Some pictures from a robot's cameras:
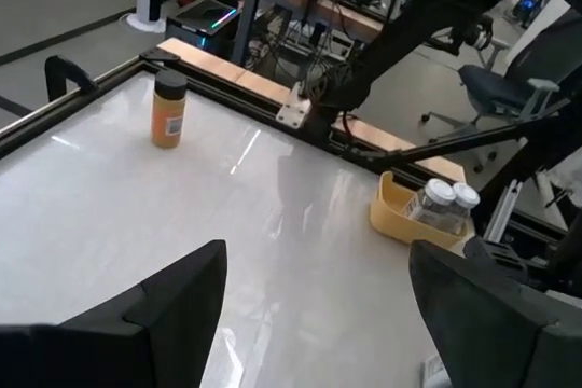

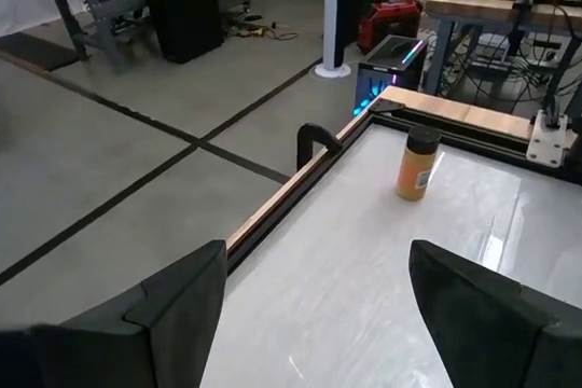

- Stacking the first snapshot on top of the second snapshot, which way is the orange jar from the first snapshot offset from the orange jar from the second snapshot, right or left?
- Left.
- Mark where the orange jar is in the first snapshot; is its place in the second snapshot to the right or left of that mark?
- Right.
